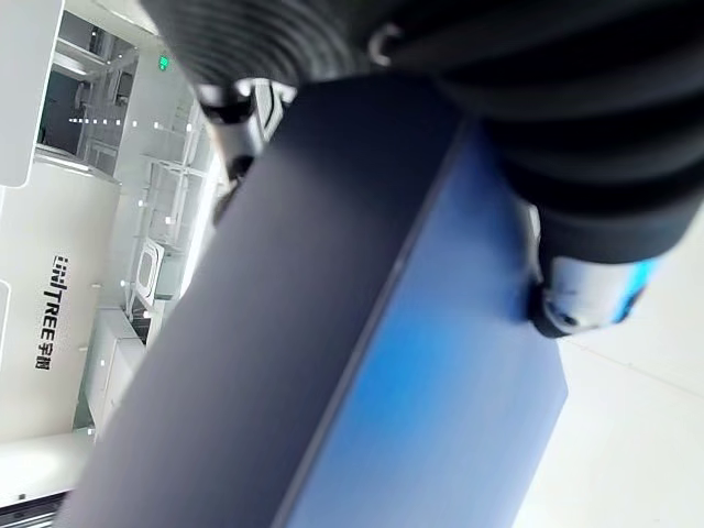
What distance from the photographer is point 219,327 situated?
0.210ft

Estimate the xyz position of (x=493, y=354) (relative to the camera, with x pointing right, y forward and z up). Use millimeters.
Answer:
(34, 84, -21)

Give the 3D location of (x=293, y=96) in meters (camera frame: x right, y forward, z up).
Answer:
(-0.015, 0.073, 0.039)

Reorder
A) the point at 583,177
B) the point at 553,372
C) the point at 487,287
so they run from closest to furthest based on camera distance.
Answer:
the point at 583,177
the point at 487,287
the point at 553,372

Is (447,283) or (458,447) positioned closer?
(447,283)

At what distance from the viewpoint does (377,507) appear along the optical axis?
70 mm

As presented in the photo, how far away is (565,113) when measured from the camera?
0.042 m

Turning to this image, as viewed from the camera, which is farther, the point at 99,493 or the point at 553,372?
the point at 553,372

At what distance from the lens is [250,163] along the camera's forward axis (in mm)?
90

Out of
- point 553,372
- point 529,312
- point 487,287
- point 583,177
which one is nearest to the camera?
point 583,177

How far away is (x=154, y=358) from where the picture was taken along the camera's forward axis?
72mm

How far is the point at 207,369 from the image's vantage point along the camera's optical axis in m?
0.064

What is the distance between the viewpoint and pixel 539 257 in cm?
7.3

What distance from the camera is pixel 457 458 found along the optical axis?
88 millimetres

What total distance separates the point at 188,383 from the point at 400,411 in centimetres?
4.2

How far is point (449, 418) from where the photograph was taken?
0.254 ft

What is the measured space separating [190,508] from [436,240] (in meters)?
0.060

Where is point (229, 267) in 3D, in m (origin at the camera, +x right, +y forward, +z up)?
(-0.026, 0.065, 0.001)

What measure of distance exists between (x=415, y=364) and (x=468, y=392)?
2.9cm

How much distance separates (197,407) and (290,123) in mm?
58

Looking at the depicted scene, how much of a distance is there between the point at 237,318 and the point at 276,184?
0.027 meters

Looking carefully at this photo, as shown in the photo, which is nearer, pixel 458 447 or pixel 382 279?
pixel 382 279

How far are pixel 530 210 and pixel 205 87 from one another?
0.077m
